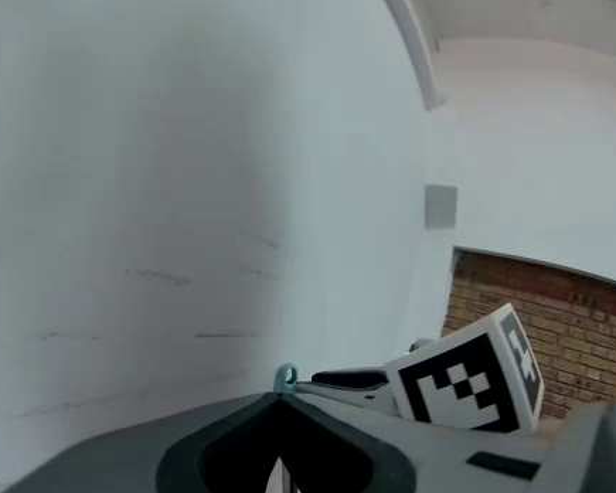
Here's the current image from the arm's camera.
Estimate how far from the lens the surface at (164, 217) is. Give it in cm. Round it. About 12 cm.
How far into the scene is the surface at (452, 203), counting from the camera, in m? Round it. About 0.92 m from the camera.
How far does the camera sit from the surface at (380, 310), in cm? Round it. Close to 55 cm.
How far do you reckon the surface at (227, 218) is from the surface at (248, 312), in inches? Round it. Around 3 in, point to point.
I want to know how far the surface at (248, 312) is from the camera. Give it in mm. About 186 mm.
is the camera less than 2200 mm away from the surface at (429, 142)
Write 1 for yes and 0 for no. 1
